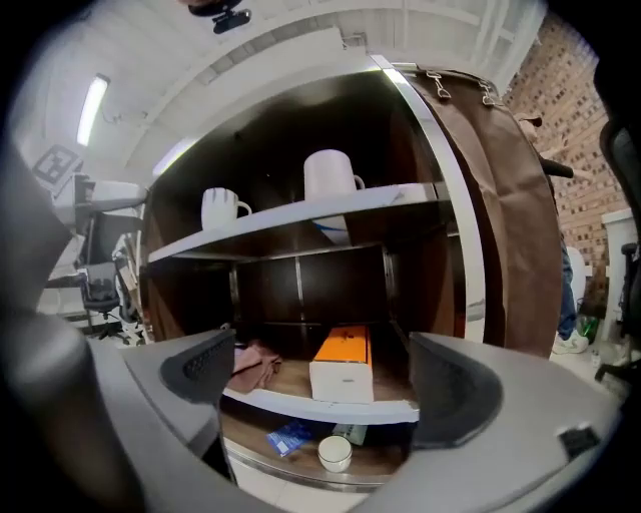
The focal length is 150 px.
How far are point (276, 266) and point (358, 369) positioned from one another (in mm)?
547

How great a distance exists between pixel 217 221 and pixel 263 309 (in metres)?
0.508

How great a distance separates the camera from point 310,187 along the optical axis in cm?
21.2

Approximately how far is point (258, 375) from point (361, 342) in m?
0.213

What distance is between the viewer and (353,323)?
55.4 centimetres

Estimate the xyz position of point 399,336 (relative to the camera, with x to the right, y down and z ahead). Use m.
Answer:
(0.221, 0.228, 0.385)

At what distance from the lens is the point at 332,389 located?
0.173 m

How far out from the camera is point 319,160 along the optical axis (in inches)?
8.08

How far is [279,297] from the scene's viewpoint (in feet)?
2.080

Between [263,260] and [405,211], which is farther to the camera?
[263,260]

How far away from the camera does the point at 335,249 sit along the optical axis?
0.581 m

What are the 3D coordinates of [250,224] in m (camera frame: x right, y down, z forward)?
(-0.104, -0.047, 0.201)

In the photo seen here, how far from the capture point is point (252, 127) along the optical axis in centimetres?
25.5

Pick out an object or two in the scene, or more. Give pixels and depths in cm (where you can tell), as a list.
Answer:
- small white cup (333, 454)
- orange-topped box (343, 364): 16.7 cm
- crumpled reddish cloth (252, 366): 26.1 cm
- blue packet (291, 438)
- brown cover (511, 221)

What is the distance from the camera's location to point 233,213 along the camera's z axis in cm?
28.1

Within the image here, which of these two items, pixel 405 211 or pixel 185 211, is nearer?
pixel 405 211

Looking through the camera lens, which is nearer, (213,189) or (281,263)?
(213,189)

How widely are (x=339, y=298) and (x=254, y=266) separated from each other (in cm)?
41.0
